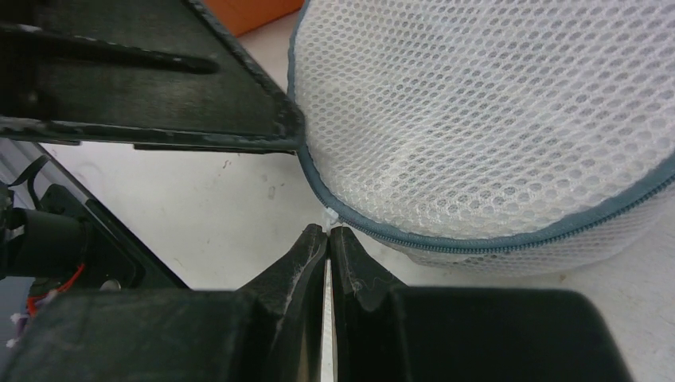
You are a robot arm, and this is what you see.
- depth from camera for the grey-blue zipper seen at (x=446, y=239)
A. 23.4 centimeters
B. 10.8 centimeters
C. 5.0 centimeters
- B.
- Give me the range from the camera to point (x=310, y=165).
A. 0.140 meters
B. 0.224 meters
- A.
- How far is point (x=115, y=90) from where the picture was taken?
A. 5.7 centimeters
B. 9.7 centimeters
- B.
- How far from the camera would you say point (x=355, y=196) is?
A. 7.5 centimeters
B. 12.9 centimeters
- B.
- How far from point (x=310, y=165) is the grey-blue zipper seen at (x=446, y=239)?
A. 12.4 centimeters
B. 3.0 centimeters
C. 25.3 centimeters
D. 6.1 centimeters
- D.
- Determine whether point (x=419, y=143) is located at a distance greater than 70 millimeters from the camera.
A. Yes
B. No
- A.
